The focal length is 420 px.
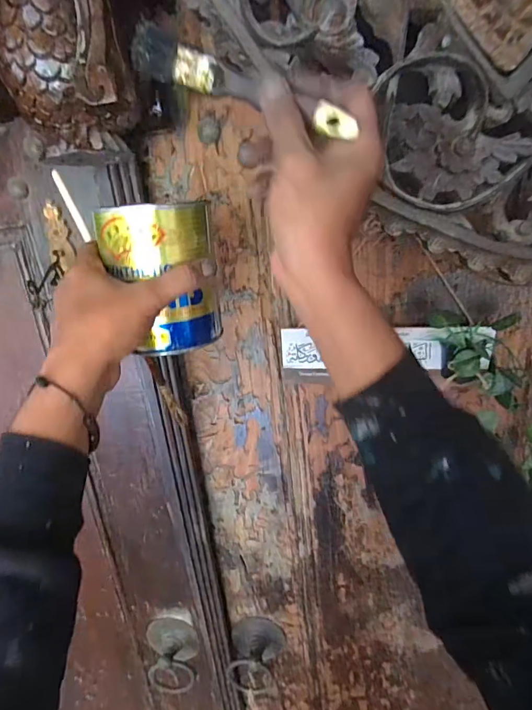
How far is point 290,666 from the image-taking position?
73.1 cm

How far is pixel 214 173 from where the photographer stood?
1.600 ft

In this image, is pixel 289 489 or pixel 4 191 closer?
pixel 4 191

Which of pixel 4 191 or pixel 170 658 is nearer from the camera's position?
pixel 4 191

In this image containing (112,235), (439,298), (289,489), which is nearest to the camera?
(112,235)

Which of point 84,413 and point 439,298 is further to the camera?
point 439,298

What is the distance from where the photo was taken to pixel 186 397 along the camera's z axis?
0.583m

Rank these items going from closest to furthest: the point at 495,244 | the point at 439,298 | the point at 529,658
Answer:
1. the point at 529,658
2. the point at 495,244
3. the point at 439,298

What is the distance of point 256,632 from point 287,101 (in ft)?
2.551

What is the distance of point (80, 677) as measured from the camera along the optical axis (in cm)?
79.3

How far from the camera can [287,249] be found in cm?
27.1

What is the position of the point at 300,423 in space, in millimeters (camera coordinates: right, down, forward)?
(48, 96, 578)

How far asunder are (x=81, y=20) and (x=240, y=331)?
339mm

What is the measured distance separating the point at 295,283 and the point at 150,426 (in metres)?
0.377

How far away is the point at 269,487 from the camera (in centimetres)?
61.4

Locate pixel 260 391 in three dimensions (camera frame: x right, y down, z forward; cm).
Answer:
(-0.8, 5.0, 56.9)

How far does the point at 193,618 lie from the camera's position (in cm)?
69.9

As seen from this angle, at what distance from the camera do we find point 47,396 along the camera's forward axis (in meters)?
0.260

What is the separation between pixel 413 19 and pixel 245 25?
131 millimetres

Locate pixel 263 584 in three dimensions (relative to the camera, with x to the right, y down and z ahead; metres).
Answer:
(-0.005, 0.375, 0.680)

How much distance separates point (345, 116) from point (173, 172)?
284 millimetres

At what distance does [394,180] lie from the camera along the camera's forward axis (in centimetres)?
35.4

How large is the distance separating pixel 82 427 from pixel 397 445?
20.8 centimetres
